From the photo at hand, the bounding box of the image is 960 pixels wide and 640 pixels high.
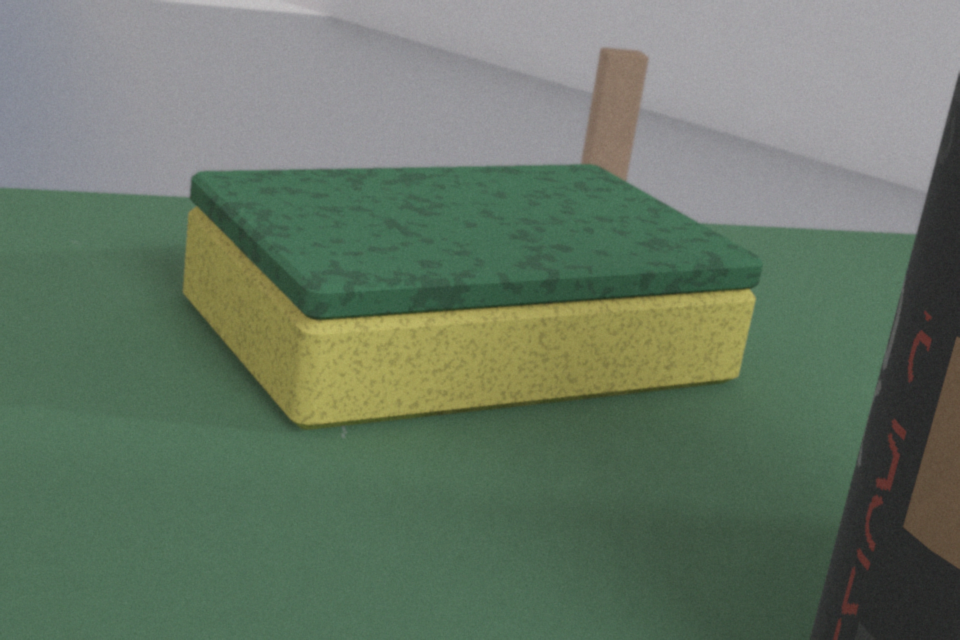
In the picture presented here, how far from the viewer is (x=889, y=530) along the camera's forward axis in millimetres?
164

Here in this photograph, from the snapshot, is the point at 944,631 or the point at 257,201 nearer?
the point at 944,631

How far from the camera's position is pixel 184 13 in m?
4.36

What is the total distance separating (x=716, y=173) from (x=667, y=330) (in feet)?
10.84

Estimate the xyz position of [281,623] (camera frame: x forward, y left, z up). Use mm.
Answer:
(190, 26, -39)

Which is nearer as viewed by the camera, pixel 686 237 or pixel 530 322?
pixel 530 322

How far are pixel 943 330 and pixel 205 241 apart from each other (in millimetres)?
152

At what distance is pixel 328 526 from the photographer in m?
0.21

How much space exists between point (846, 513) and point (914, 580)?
0.02 m

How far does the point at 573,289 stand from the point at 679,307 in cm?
2.5

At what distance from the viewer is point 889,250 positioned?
382 millimetres

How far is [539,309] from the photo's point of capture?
254 mm

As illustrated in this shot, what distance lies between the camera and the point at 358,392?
241mm

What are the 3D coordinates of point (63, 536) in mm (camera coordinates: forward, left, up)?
(202, 57, -30)

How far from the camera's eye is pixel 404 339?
0.24 meters

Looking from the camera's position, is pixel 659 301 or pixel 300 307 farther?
pixel 659 301

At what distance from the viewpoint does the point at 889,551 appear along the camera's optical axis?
0.537ft

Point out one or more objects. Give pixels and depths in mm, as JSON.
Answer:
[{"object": "sponge", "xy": [460, 288], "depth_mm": 243}]
